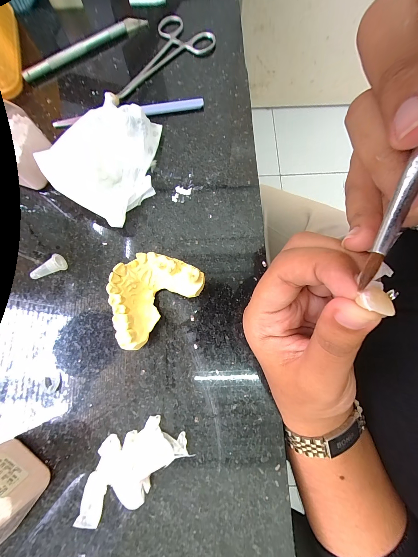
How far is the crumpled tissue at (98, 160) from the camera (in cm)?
19.7
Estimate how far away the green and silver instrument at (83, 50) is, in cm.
23.9
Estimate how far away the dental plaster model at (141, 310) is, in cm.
16.9
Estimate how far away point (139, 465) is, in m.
0.142
